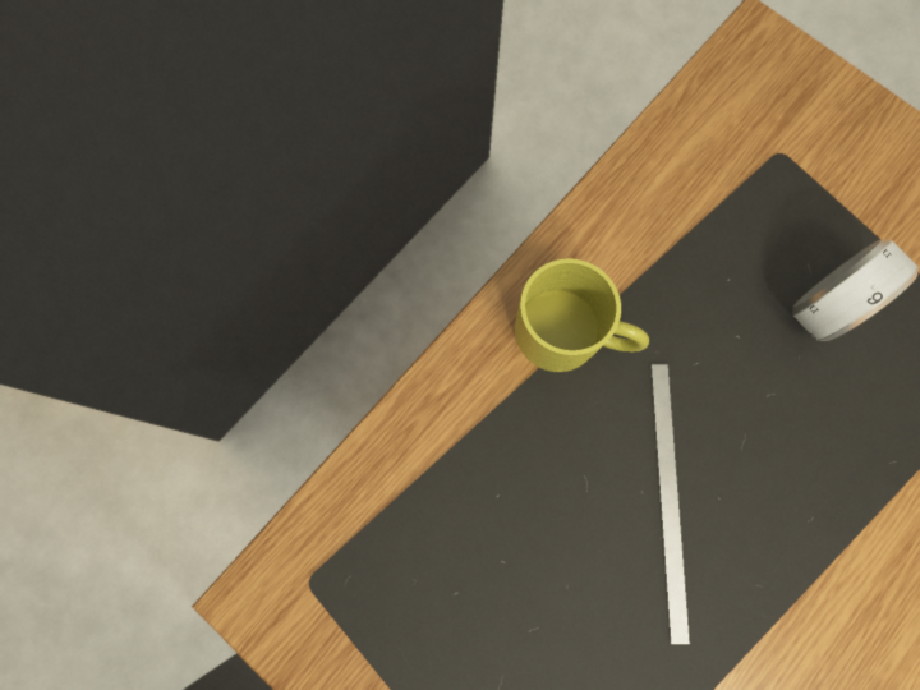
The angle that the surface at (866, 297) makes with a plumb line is 61°.
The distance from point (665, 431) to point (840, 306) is 15.4 cm.
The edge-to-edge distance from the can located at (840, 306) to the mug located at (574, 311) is 11.9 cm.
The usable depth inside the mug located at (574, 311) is 6.1 cm.
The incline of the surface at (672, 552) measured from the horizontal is 1°.
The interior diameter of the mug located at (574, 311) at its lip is 6.6 cm.
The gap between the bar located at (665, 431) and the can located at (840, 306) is 10.3 cm.
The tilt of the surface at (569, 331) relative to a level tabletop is 0°.
